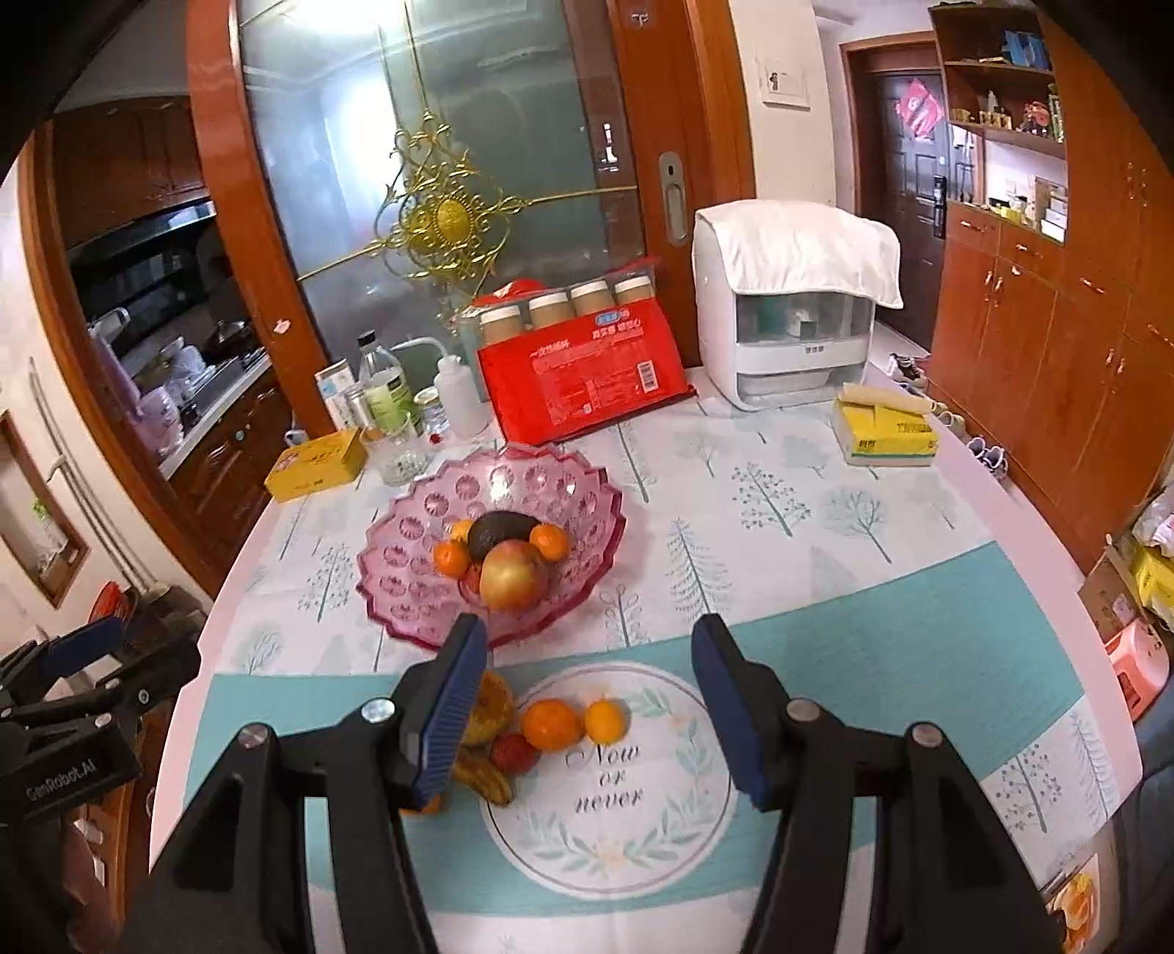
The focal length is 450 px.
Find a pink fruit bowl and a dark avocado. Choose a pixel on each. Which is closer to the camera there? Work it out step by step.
Pink fruit bowl: at (548, 485), depth ≈ 51.1 cm
Dark avocado: at (491, 528), depth ≈ 44.8 cm
Compare the depths: 44.8 < 51.1
Closer to the camera: dark avocado
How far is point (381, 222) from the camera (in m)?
0.580
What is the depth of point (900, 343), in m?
2.495
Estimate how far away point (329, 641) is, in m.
0.431
